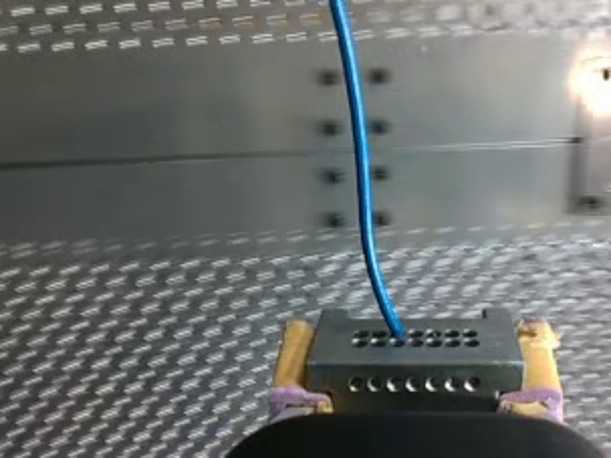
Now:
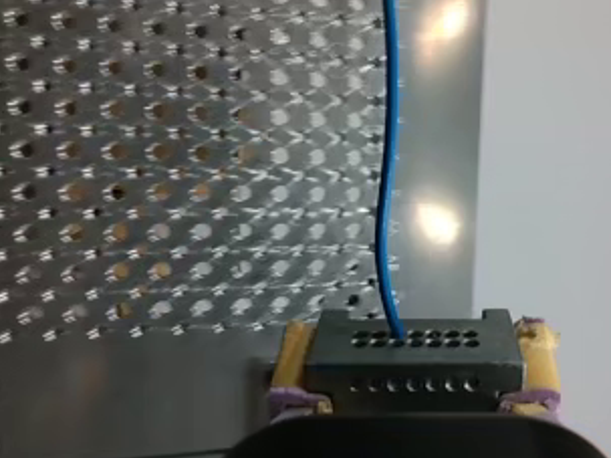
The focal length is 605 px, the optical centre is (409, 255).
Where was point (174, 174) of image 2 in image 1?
out of view
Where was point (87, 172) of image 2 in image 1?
out of view
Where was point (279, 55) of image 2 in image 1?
out of view
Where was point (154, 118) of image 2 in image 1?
out of view
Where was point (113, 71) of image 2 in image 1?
out of view
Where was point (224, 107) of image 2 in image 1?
out of view
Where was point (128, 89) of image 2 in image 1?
out of view
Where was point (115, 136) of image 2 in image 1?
out of view
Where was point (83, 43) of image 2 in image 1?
out of view
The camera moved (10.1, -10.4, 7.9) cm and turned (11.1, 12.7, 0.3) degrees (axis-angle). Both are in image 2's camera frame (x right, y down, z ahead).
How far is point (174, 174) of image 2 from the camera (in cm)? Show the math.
In image 1: out of view, so can't triangulate
Depth ≈ 31.5 cm
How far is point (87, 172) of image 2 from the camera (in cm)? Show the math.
In image 1: out of view, so can't triangulate
Depth ≈ 30.5 cm
